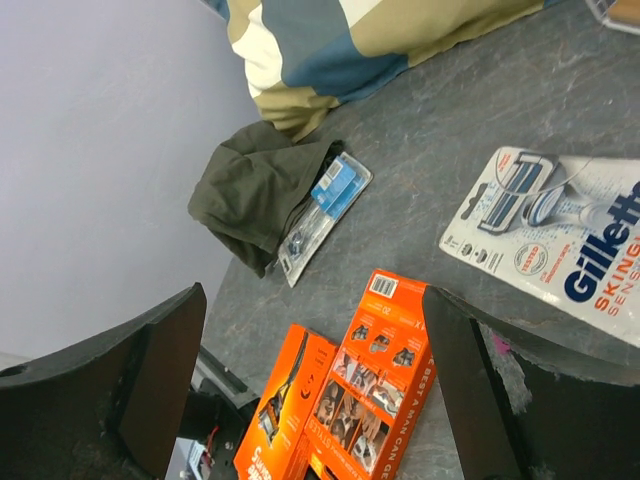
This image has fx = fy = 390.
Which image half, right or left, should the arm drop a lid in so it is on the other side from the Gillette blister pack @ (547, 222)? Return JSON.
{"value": "left"}

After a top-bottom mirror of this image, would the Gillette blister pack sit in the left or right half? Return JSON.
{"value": "right"}

